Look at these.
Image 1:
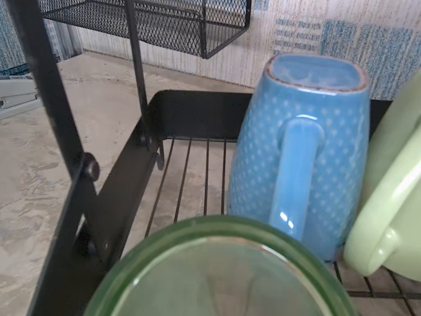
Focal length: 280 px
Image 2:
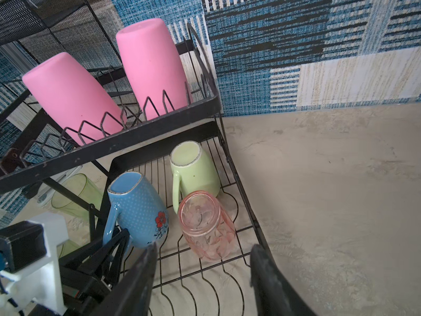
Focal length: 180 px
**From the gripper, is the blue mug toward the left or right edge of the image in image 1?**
Right.

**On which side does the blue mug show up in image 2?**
Left.

